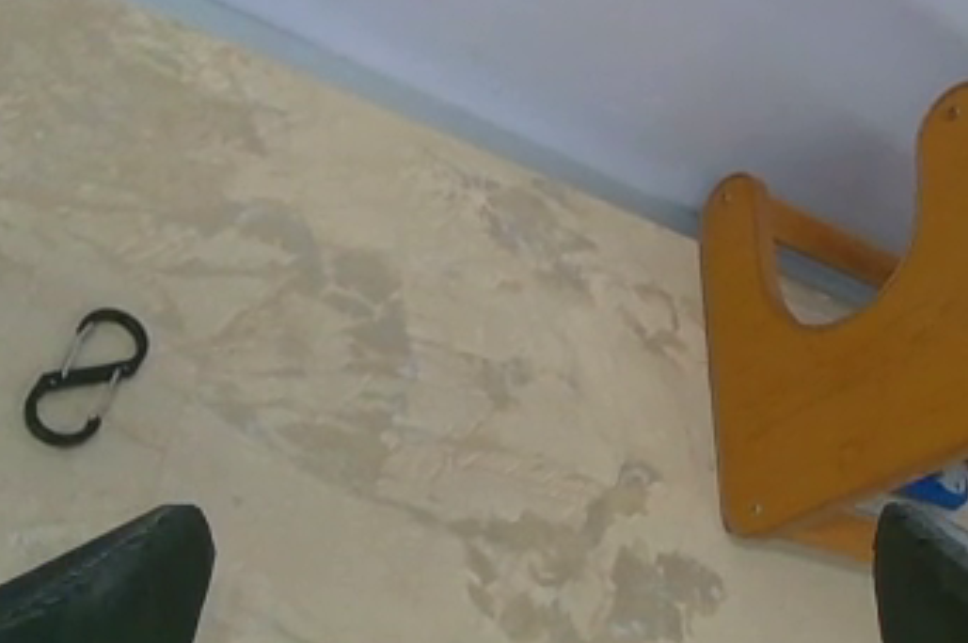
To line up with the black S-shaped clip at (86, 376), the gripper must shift left.
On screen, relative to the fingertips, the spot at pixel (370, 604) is lower.
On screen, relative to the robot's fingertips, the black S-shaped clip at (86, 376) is higher.
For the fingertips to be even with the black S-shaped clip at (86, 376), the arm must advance 6 inches.
